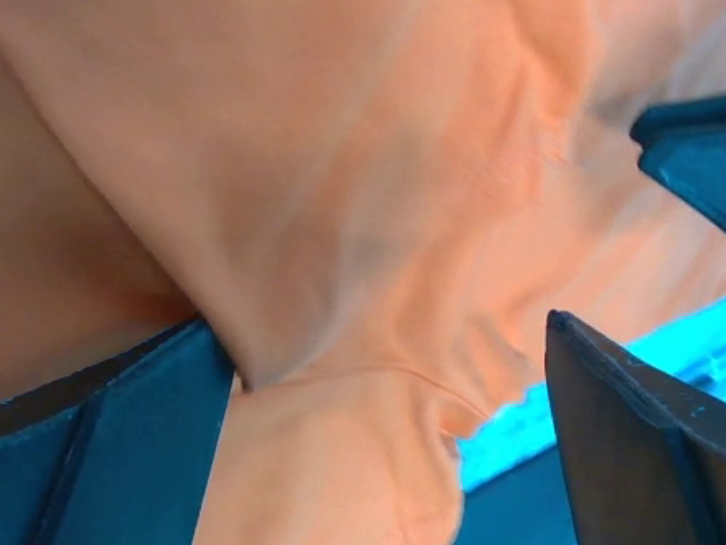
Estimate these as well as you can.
The image puts the surface at column 213, row 156 at a depth of 6 in.
The image puts the surface at column 285, row 324 at a depth of 7 in.
The image puts the surface at column 491, row 542 at a depth of 14 in.
The image puts the surface at column 316, row 282 at a depth of 7 in.
The image puts the surface at column 452, row 444 at a depth of 10 in.
The image puts the surface at column 600, row 236 at a depth of 12 in.
Along the camera's viewing axis, the surface at column 332, row 426 is 9 in out.
